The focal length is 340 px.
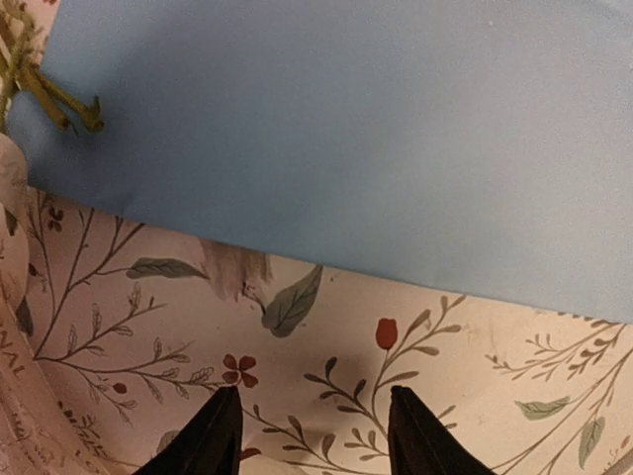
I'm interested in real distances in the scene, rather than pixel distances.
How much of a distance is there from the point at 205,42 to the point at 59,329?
0.462 ft

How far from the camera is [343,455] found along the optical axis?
0.11 m

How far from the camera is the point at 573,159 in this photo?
9.3cm

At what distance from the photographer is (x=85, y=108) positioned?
10.5cm

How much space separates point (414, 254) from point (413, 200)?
1.7 cm

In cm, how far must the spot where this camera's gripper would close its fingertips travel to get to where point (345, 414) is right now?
2.5

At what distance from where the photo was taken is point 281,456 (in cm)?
11.6

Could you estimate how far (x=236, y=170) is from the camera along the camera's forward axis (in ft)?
0.35

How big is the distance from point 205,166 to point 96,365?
104mm

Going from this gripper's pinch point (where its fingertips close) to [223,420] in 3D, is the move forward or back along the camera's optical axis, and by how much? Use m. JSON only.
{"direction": "back", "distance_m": 0.019}

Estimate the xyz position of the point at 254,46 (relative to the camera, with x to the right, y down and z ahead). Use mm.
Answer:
(-20, -64, 102)

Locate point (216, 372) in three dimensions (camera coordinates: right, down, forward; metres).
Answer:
(-0.036, 0.052, 0.115)

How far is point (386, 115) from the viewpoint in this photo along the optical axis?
3.93 inches

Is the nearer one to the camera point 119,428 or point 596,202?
point 596,202

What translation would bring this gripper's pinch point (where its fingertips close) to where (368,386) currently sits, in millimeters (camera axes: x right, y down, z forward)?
(19, 2, 15)

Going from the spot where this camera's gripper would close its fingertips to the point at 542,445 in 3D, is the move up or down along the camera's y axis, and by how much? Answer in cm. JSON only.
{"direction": "down", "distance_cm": 4.1}

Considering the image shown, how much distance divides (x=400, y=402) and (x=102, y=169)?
0.431ft

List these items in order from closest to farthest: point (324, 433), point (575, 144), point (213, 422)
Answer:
point (213, 422) → point (575, 144) → point (324, 433)

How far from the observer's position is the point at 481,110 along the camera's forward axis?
0.10 m

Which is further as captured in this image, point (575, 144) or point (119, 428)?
point (119, 428)

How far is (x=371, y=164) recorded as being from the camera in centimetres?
10.2

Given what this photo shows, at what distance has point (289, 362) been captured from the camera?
0.11 meters

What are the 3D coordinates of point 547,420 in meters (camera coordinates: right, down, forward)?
(0.097, 0.078, 0.102)

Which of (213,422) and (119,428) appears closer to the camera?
(213,422)

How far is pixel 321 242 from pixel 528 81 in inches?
3.60

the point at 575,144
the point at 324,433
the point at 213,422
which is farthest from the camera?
the point at 324,433

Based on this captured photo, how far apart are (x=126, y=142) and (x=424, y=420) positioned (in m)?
0.13
